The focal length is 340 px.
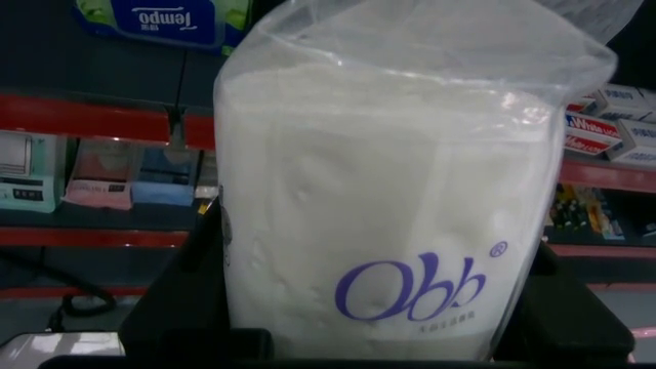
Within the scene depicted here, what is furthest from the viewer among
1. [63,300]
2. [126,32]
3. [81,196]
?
[63,300]

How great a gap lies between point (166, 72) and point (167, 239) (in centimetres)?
44.5

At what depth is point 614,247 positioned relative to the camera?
0.971 meters

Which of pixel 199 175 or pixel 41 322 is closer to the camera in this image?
pixel 199 175

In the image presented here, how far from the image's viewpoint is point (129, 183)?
0.672 meters

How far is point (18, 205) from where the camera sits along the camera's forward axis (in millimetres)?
619

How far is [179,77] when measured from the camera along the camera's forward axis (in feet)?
1.207

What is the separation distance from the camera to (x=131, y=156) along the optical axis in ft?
2.266

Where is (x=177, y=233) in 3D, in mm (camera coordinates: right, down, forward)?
(-309, 102, 700)

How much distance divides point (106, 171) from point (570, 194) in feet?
4.057

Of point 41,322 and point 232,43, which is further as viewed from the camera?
point 41,322

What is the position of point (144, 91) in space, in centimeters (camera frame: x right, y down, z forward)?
(-19.0, -9.8, 34.9)

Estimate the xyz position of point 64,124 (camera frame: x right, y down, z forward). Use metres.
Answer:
(-0.265, -0.061, 0.338)

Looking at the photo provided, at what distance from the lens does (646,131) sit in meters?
0.514

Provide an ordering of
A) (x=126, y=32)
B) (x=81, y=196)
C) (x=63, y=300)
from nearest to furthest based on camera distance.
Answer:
(x=126, y=32) < (x=81, y=196) < (x=63, y=300)

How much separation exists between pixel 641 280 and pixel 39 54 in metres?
2.009

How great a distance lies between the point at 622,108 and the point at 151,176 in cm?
86.1

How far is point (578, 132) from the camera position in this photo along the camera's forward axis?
46.6 cm

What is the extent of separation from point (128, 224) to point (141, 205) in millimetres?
46

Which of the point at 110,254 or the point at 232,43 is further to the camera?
the point at 110,254

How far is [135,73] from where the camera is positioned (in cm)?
35.6

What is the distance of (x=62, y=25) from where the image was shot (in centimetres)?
35.7

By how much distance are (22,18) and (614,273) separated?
1.909 m
